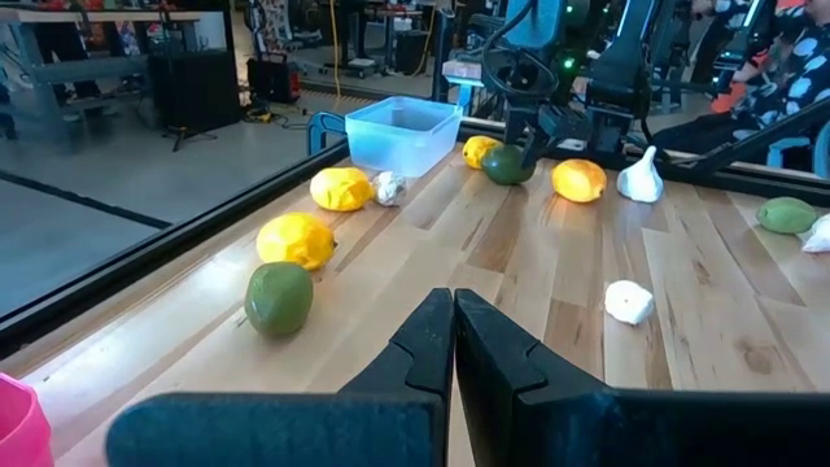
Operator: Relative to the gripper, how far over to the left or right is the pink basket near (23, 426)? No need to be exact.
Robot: Left by 16 cm
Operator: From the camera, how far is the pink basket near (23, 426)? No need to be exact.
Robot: 16 cm
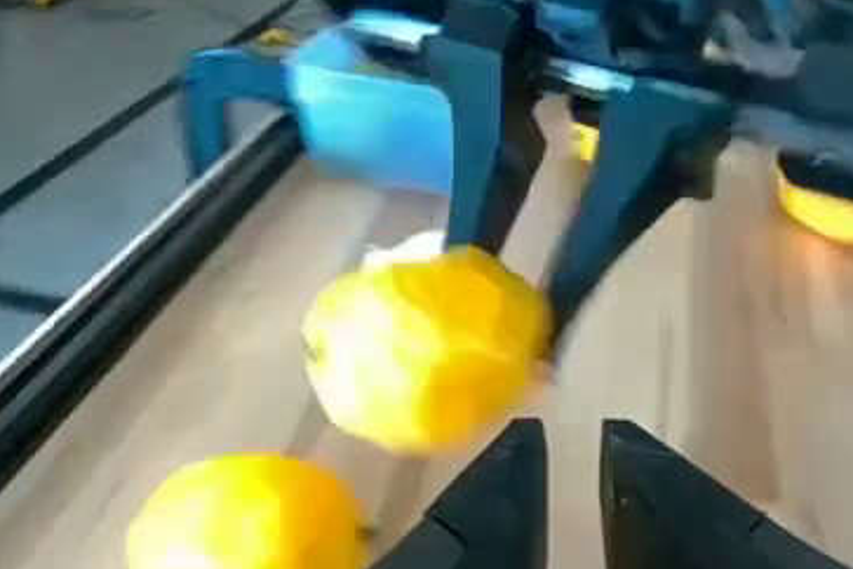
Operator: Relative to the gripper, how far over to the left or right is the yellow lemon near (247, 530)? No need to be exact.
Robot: Left by 8 cm
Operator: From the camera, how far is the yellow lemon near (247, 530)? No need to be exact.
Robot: 21 cm
